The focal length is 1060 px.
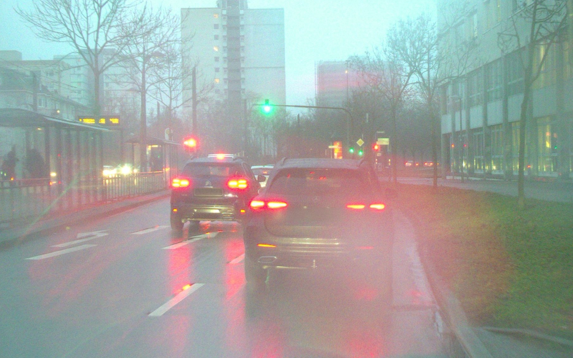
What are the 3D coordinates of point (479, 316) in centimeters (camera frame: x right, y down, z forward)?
(188, 134, 1039)

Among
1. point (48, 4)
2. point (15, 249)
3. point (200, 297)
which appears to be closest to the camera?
point (200, 297)

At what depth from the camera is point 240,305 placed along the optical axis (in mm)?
12225

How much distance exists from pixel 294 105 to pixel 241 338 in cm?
274

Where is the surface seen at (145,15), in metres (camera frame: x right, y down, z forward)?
(-4.63, -5.32, 34.80)

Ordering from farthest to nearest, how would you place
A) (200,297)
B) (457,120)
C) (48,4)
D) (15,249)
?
(48,4) > (15,249) > (200,297) > (457,120)

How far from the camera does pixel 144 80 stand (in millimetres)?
50287

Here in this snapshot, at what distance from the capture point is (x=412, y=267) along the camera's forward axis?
12.2 m

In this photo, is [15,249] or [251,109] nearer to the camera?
[251,109]

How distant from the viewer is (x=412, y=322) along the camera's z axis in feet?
39.8

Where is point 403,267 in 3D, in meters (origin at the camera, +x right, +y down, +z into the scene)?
(1.35, 1.01, 12.23)

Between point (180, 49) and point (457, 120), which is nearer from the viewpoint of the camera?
point (457, 120)

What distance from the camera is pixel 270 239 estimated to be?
40.5 ft

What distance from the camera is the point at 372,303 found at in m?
12.2

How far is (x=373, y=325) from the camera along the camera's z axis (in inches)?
479

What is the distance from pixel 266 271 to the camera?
12257mm

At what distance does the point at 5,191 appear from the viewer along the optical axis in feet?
68.5

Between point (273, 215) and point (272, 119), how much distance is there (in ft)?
3.66

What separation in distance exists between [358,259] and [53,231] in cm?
1112

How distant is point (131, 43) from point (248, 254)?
25.5 metres

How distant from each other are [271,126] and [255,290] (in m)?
1.90

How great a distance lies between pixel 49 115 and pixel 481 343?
1779 centimetres

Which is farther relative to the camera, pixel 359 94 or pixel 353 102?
pixel 353 102
